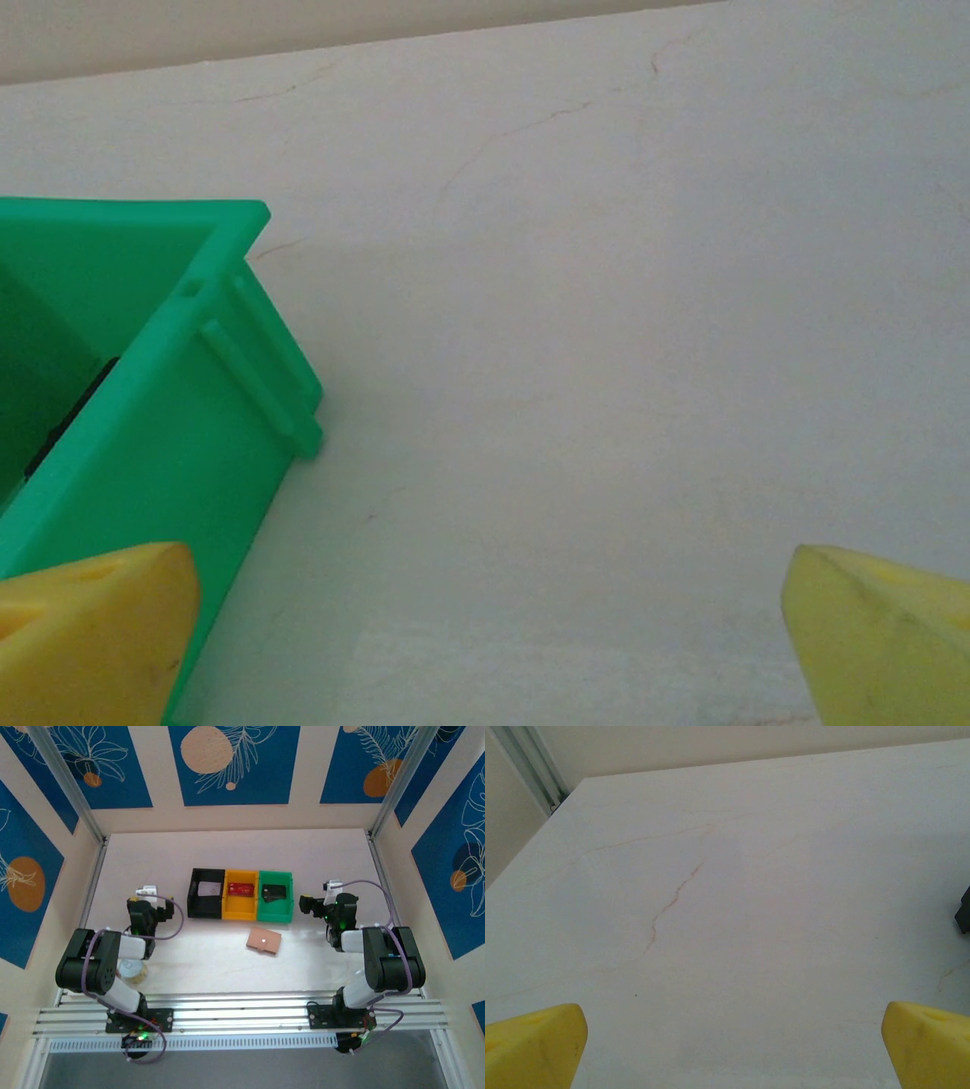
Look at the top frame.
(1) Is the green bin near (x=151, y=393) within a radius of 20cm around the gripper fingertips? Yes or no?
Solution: Yes
